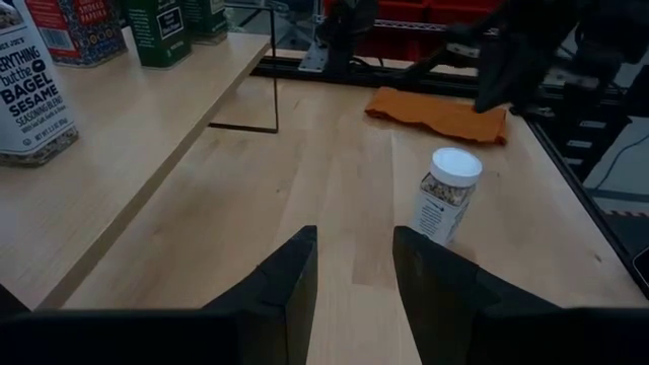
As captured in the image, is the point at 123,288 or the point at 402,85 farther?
the point at 402,85

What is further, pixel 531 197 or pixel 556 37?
pixel 531 197

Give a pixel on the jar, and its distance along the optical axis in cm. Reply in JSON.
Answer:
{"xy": [445, 195], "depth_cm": 29.9}

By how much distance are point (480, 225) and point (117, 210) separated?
1.208 feet

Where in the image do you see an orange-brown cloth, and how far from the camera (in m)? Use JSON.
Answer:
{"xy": [437, 112], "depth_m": 0.598}

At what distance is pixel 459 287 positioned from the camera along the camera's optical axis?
0.216 feet

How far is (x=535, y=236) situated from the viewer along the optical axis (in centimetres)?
38.2

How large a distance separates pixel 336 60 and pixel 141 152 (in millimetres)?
522

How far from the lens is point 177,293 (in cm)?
30.4

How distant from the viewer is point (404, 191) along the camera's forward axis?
0.433 metres

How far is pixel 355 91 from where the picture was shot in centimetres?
66.5

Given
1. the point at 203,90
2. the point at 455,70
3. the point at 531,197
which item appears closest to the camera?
the point at 203,90

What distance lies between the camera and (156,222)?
0.369m

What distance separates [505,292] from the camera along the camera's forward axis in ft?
0.208

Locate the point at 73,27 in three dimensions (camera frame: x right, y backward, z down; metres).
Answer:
(-0.236, -0.302, -0.147)

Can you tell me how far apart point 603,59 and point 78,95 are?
48.9cm

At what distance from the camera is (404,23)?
5.767 feet

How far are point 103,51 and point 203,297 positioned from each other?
0.269 metres

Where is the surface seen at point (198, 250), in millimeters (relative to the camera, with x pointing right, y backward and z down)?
(-134, -342, 68)
